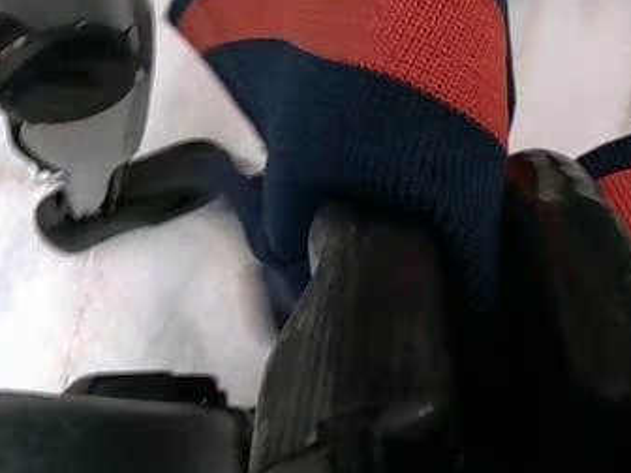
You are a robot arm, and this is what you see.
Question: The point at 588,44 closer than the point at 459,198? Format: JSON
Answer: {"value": false}

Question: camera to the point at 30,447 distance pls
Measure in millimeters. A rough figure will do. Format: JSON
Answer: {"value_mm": 234}

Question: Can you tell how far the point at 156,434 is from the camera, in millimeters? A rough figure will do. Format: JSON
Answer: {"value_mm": 300}

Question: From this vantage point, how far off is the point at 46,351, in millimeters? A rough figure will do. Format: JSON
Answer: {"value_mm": 735}

